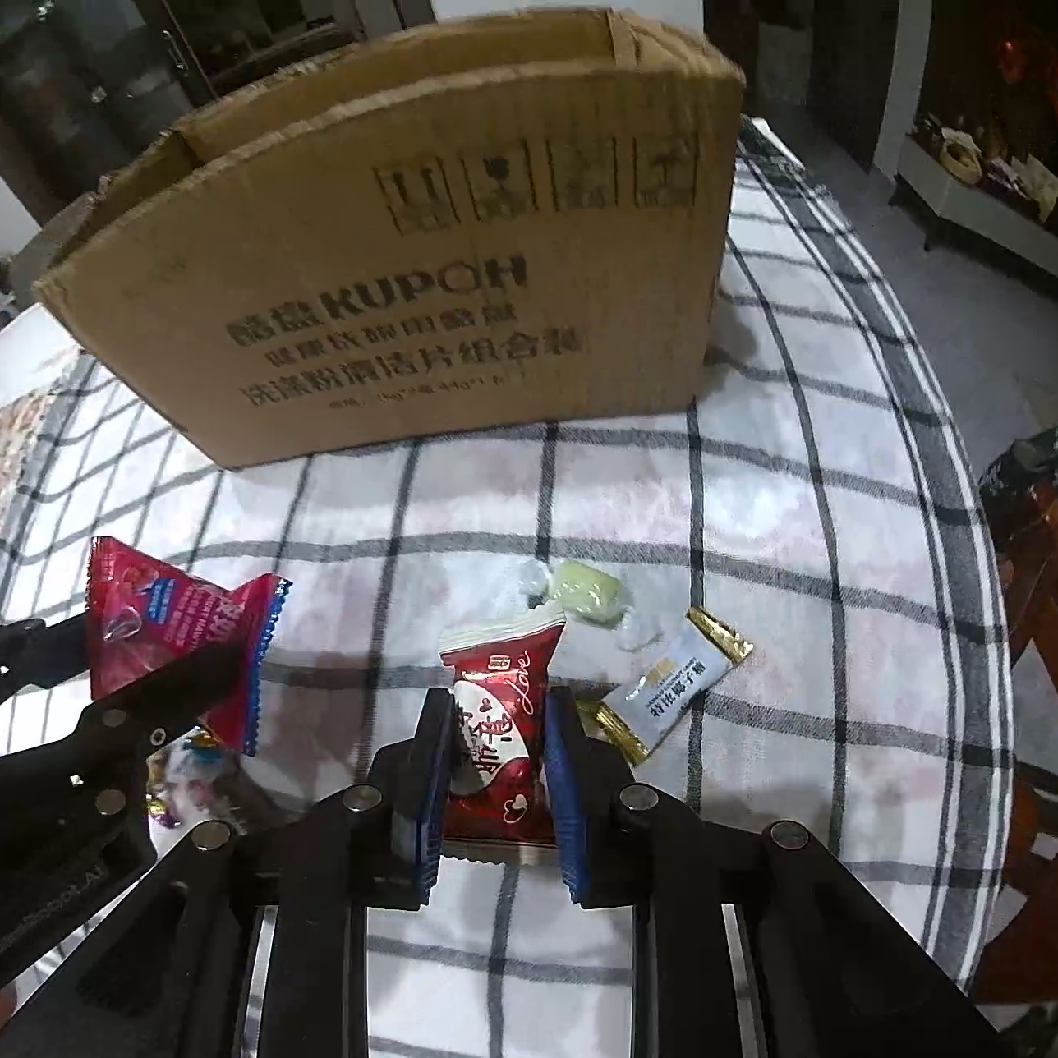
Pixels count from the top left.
Q1. With fake shallow focus locked on the nearest part of the scene, which of the dark red candy packet seen at (497, 795) or the pale green candy seen at (588, 595) would look crisper?
A1. the dark red candy packet

Q2. Does a band rising from the image's bottom edge touch the pale green candy seen at (588, 595) before it touches the dark red candy packet seen at (497, 795)?
A2. no

Q3. In pixel coordinates with the origin at the top-left and y increasing downward, which has the larger y value: the dark red candy packet seen at (497, 795) or the pale green candy seen at (588, 595)?
A3. the dark red candy packet

Q4. If the pale green candy seen at (588, 595) were perfectly sharp in this shot, would any blur on the dark red candy packet seen at (497, 795) come from it being in front of the focus or behind the focus?
A4. in front of the focus

